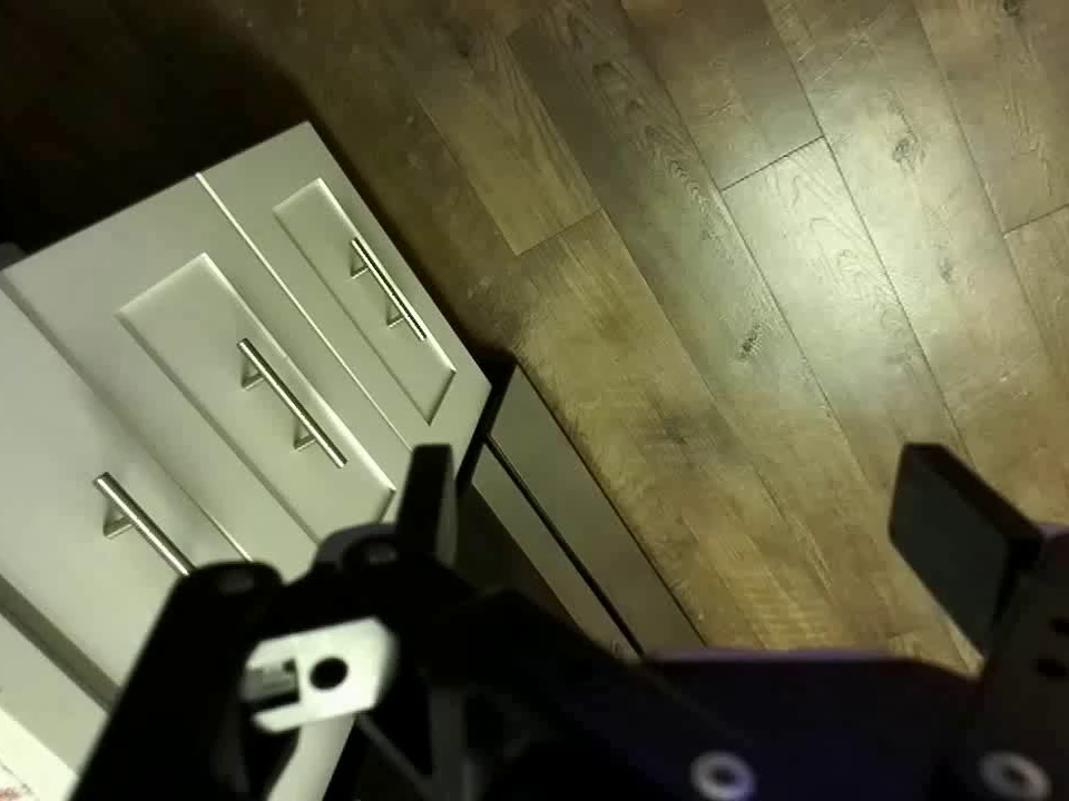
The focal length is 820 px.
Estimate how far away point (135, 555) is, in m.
0.58
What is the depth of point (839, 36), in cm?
106.0
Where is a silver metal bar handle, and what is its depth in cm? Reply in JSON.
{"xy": [360, 248], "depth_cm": 108.0}
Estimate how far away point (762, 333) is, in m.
1.28
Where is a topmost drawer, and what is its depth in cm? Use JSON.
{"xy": [281, 187], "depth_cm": 97.9}
